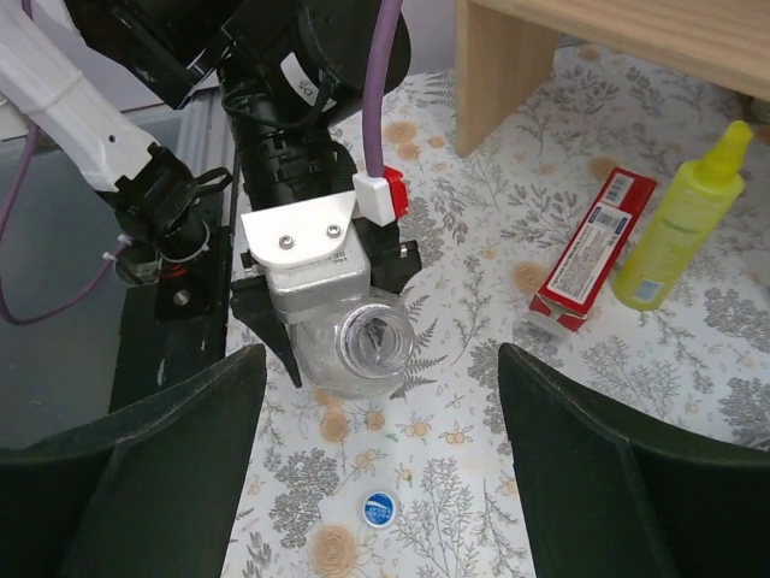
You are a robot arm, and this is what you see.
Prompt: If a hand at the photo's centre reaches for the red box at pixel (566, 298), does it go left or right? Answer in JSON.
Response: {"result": "right"}

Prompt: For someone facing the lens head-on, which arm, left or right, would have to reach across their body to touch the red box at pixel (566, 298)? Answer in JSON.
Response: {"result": "right"}

